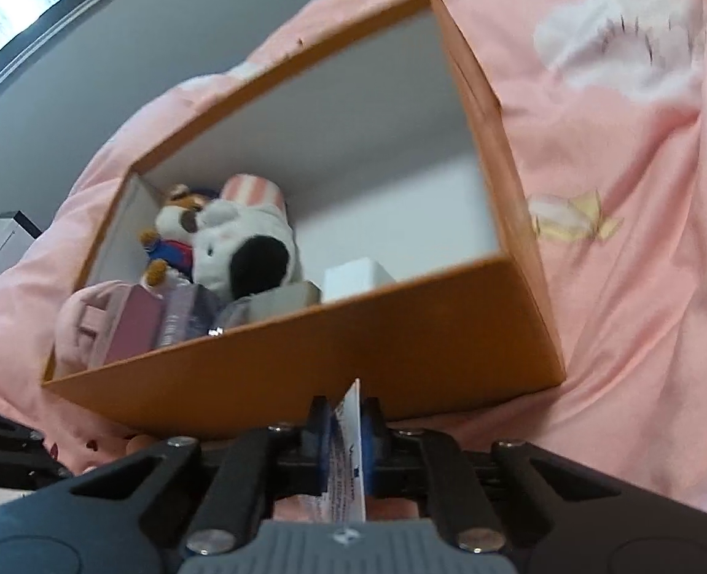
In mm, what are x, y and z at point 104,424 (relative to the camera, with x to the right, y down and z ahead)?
(-186, 101, 295)

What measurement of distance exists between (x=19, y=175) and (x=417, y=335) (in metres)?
1.448

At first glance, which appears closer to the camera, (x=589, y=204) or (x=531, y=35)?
(x=589, y=204)

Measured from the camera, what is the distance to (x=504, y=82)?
13.52 inches

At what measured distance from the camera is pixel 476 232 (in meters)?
0.272

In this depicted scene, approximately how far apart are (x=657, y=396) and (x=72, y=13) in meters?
1.688

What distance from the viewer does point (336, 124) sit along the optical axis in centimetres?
33.6

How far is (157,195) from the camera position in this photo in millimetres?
395

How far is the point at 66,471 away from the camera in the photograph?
0.178 metres

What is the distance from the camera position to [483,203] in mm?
280

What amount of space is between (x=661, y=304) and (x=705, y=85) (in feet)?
0.508

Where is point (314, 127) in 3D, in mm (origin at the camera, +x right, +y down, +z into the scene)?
(-30, -123, 340)

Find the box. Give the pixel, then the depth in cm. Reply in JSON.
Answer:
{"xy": [355, 360], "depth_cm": 17.9}

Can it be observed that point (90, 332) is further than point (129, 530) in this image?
Yes

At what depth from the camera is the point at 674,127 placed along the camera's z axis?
0.229 metres

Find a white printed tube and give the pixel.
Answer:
[346, 476]

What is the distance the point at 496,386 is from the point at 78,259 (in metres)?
0.335

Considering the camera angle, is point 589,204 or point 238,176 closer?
point 589,204

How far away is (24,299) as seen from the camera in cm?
31.1
